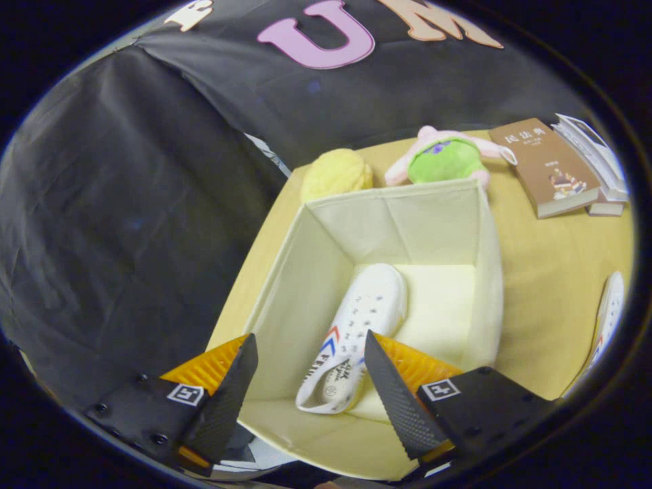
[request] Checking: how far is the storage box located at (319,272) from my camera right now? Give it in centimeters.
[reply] 27.4
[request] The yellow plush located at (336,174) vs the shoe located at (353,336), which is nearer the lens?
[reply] shoe
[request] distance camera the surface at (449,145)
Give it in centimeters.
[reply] 27.5
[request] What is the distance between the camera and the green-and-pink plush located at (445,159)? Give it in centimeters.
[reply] 28.1
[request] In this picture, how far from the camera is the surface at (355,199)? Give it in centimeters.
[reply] 22.5
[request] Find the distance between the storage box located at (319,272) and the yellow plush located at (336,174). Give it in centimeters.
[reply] 25.3
